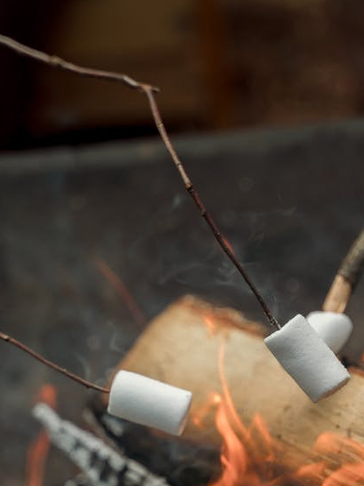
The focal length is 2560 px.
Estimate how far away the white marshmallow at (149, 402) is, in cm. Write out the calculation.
Endpoints: (109, 390), (187, 414)
Actual size ~ 3.1 cm
Size in pixels = sqrt((187 - 109)**2 + (414 - 390)**2) = 82 px
Depth = focal length * actual size / size in pixels = 2560 * 3.1 / 82 = 96.8 cm
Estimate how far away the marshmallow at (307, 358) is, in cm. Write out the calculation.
Endpoints: (282, 326), (334, 392)
Actual size ~ 3.1 cm
Size in pixels = sqrt((334 - 282)**2 + (392 - 326)**2) = 84 px
Depth = focal length * actual size / size in pixels = 2560 * 3.1 / 84 = 94.5 cm
